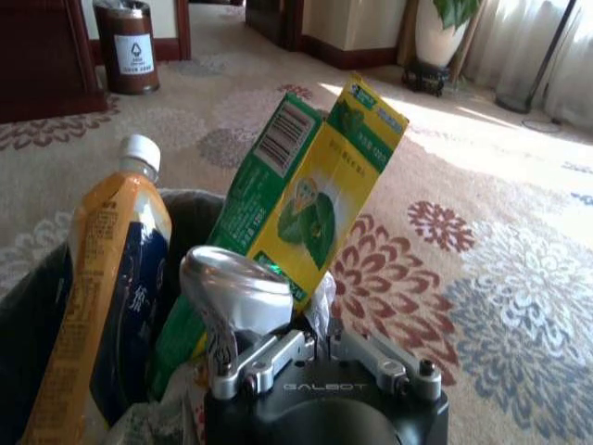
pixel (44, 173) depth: 88.9 cm
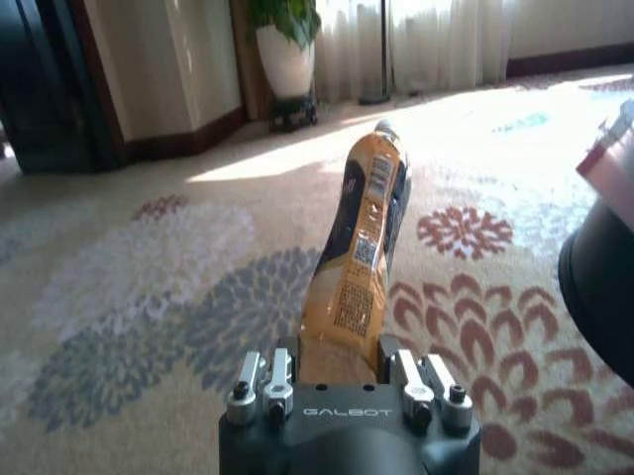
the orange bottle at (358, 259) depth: 22.0 cm
